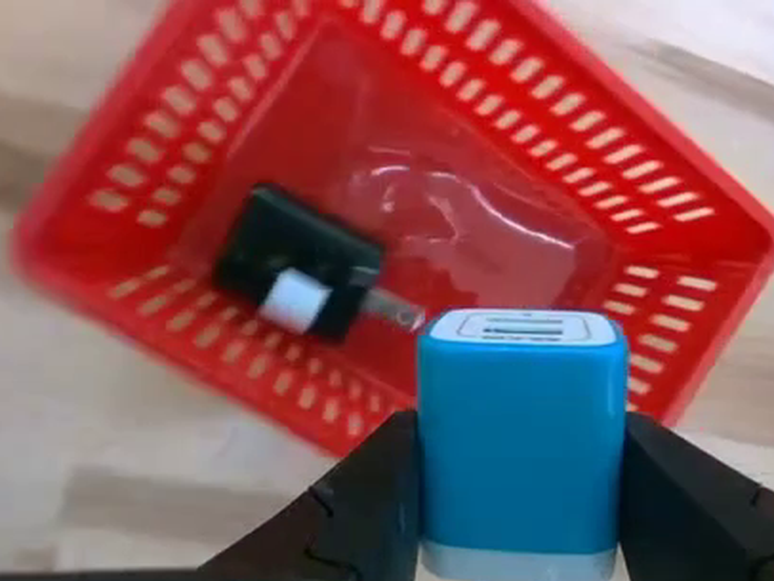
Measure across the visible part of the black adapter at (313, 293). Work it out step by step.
Physical span ≈ 3.1 cm
Endpoints: (294, 330), (349, 228)
Apparent span = √((349 - 294)² + (330 - 228)²) = 116 px
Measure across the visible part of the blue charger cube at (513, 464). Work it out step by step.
Physical span ≈ 2.9 cm
Endpoints: (422, 464), (620, 464)
Apparent span = 620 - 422 = 198 px
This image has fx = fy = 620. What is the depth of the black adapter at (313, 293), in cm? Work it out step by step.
Distance from the camera = focal length · physical span / apparent span = 620 · 3.1 / 116 = 16.6 cm
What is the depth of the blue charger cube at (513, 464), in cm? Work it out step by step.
Distance from the camera = focal length · physical span / apparent span = 620 · 2.9 / 198 = 9.1 cm
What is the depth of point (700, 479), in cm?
7.9
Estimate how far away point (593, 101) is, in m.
0.162
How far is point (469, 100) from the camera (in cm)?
18.7
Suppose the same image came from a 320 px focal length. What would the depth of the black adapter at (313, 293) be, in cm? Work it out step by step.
Distance from the camera = focal length · physical span / apparent span = 320 · 3.1 / 116 = 8.6 cm
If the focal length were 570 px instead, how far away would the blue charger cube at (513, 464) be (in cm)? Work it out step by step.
Distance from the camera = focal length · physical span / apparent span = 570 · 2.9 / 198 = 8.3 cm
